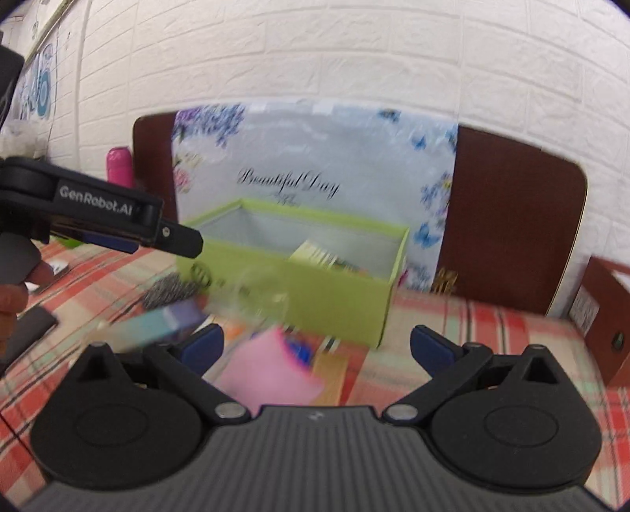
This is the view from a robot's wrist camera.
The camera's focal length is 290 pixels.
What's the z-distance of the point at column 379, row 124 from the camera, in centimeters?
35.6 cm

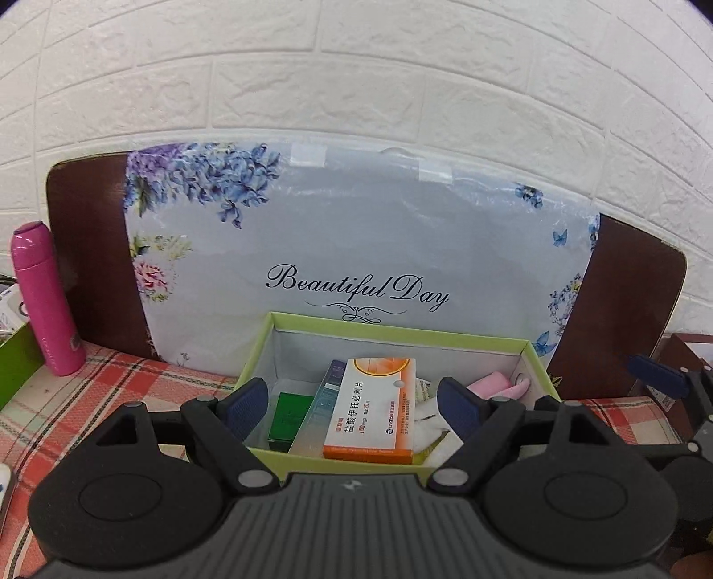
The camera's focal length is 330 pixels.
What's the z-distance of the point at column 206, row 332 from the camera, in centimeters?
34.2 cm

